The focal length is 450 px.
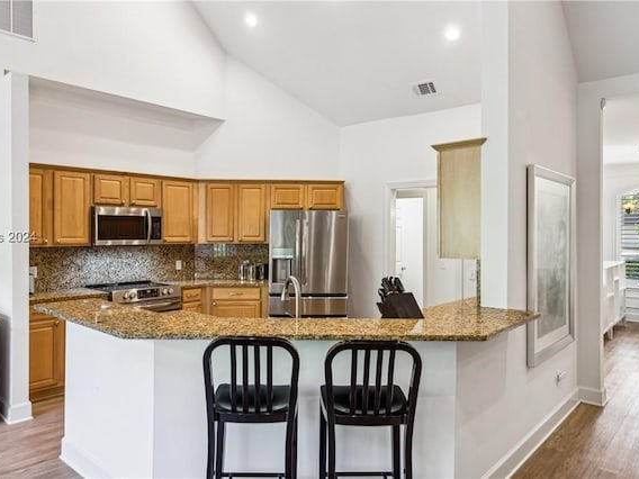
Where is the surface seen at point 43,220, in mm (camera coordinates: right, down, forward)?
(-2653, -178, 4308)

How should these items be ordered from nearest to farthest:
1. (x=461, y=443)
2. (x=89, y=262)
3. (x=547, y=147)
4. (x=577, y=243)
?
(x=461, y=443)
(x=547, y=147)
(x=577, y=243)
(x=89, y=262)

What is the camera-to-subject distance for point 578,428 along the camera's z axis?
3.57m

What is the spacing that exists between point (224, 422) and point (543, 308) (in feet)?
8.02

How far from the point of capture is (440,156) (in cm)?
313

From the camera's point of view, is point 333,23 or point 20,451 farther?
point 333,23

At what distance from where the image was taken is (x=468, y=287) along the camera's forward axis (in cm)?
574

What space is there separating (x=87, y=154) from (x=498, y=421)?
4617 millimetres

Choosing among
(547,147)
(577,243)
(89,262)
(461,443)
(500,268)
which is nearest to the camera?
(461,443)

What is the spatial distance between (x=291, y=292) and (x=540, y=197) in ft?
10.0

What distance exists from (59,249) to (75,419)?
2496 mm

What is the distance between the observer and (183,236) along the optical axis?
5635 millimetres

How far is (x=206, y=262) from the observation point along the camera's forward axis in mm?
6049

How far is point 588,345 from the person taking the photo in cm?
415

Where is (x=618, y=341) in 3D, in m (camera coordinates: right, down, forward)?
(4.29, 1.46, 6.64)

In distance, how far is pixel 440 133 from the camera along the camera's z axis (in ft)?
17.4

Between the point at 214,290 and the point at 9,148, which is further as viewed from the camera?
the point at 214,290

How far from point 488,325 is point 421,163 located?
3.37m

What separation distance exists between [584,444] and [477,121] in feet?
10.7

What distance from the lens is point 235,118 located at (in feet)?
19.5

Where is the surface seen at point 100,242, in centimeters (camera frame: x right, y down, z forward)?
(-231, 3, 475)

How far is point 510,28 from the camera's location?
2.92 meters

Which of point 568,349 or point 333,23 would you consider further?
point 333,23
